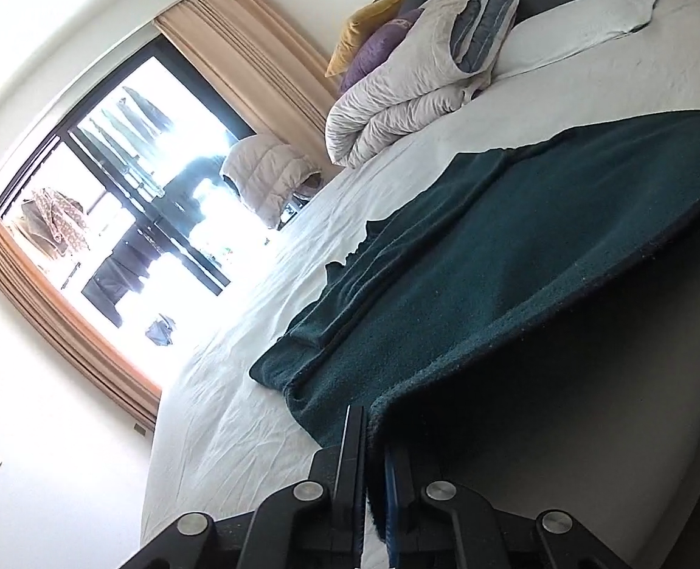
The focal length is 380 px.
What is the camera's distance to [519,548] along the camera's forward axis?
0.055 m

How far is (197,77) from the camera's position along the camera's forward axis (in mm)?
2329

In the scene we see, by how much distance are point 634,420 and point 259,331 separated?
66.6 cm

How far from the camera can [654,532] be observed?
90 mm

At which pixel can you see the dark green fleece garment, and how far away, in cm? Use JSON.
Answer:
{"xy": [512, 268], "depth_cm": 29.2}

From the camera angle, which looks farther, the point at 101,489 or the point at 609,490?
the point at 101,489

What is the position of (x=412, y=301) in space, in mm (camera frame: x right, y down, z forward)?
(62, 16, 369)

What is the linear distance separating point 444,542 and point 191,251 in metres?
2.684

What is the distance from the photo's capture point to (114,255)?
3.133m

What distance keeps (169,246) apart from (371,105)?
1.759m

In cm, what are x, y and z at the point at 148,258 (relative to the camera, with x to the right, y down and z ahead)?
(-193.9, -28.8, 327.5)

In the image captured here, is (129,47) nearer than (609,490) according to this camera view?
No

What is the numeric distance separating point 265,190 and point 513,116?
73.80 inches

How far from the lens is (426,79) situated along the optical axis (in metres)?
1.079

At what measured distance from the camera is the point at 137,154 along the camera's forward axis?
8.674 ft

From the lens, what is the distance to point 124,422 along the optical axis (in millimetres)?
1863

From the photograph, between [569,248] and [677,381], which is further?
[569,248]

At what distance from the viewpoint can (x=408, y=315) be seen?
13.95 inches
